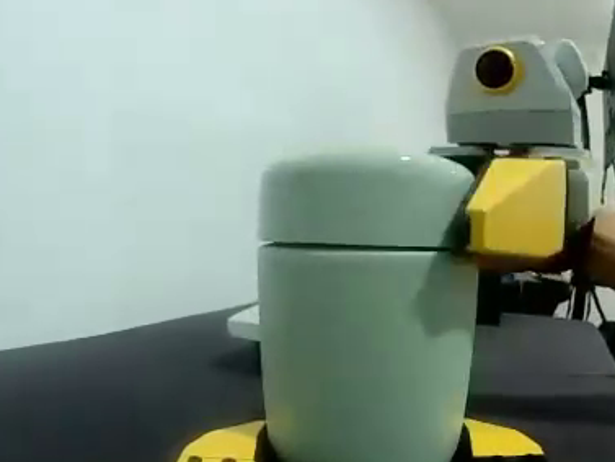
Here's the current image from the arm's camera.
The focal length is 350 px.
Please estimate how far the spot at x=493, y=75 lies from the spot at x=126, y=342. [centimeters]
51.0
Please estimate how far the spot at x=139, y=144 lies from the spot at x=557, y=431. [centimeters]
67.1
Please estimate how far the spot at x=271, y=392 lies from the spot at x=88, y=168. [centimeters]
51.9
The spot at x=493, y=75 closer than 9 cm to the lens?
Nope.
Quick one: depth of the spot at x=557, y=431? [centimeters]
18.1
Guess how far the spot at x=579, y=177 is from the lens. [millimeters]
99
